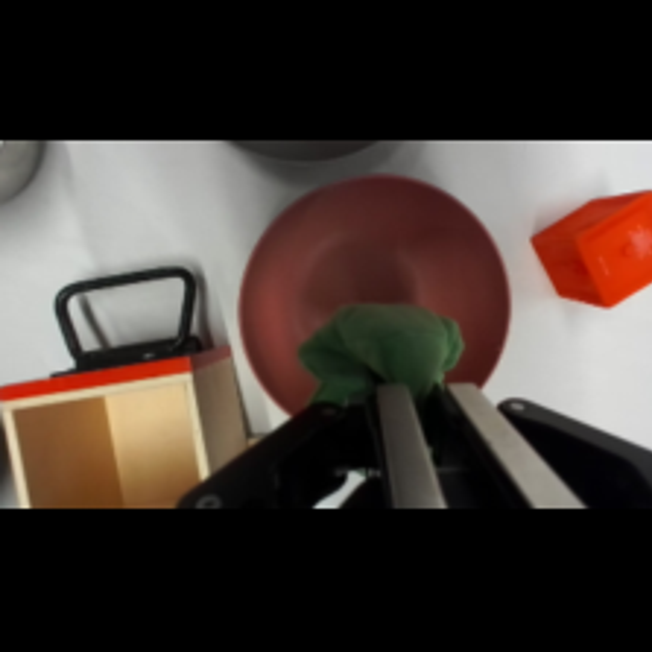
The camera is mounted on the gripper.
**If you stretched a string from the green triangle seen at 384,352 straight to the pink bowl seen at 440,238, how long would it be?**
Roughly 148 mm.

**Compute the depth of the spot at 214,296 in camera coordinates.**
Maybe 284 mm.

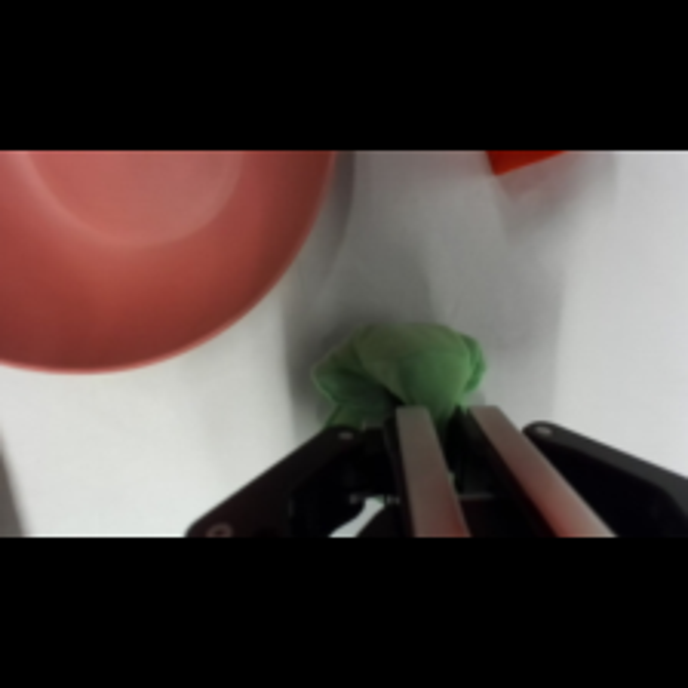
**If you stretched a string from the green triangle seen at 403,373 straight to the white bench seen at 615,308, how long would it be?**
Roughly 132 mm.

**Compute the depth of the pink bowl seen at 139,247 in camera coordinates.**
Maybe 165 mm.

